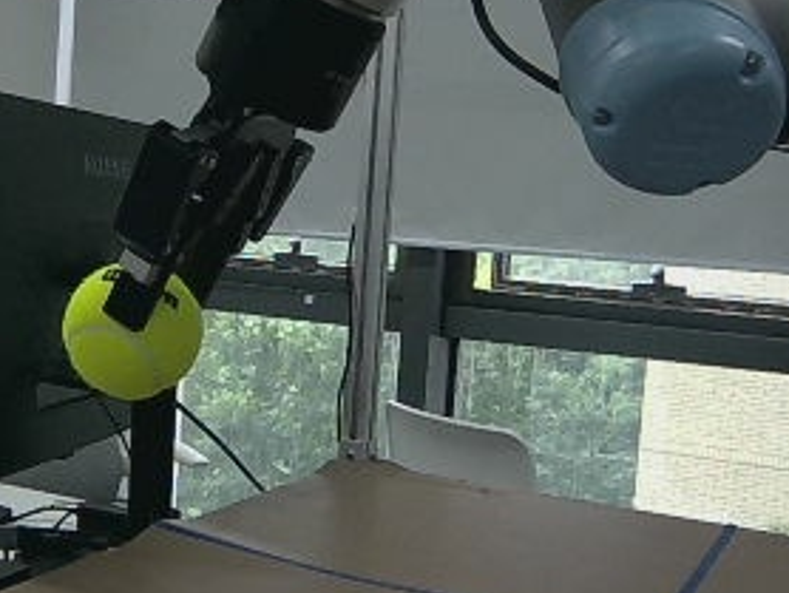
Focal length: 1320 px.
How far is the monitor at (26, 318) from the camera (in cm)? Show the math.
Actual size ≈ 31.2 cm
Edge pixels: (5, 475), (55, 107)
Apparent size = √((55 − 5)² + (475 − 107)²) = 371 px
Depth = focal length × actual size / apparent size = 1320 × 31.2 / 371 = 111.0 cm
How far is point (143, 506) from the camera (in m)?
1.193
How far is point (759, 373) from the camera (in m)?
2.623
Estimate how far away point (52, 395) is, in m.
1.168
